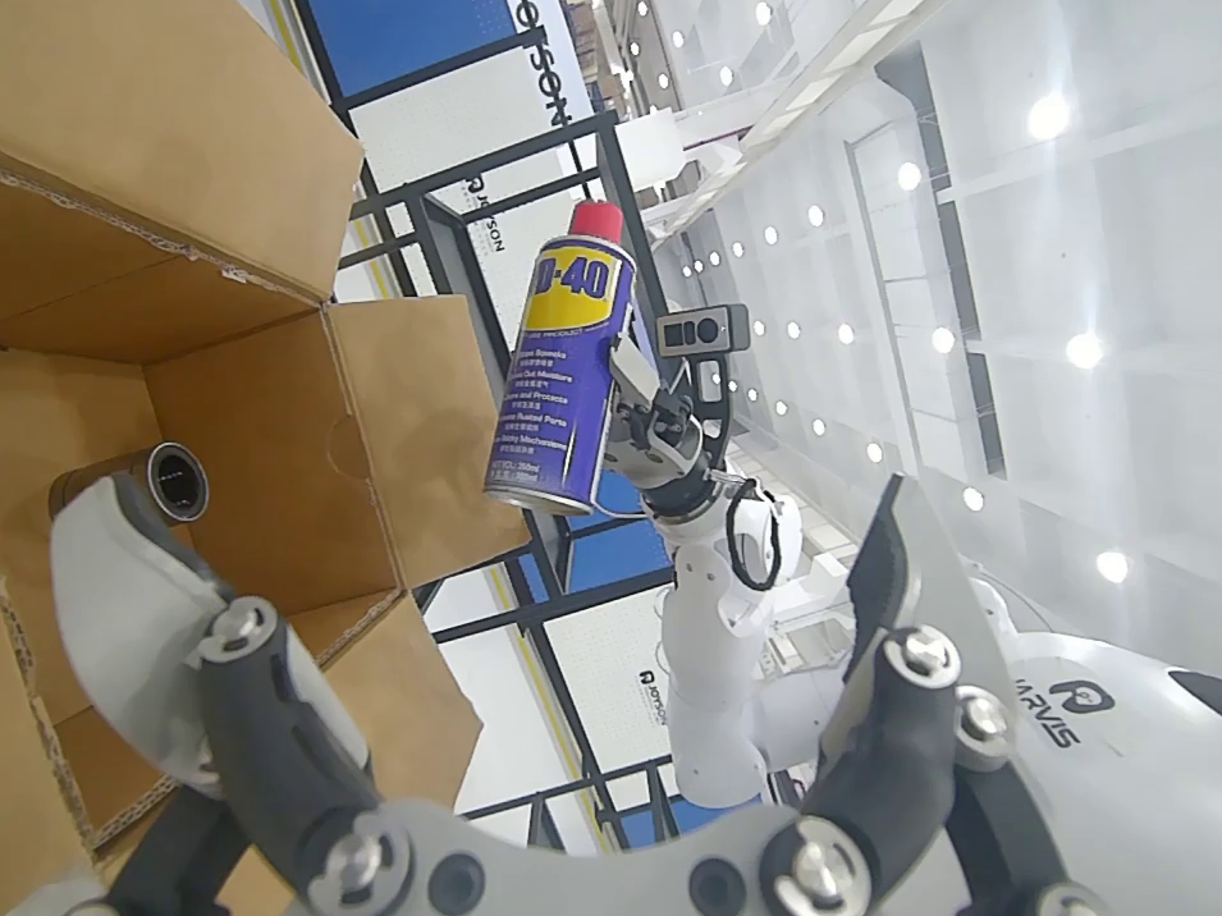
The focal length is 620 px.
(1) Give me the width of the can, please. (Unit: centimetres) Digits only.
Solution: 5.6
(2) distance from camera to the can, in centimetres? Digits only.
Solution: 34.5
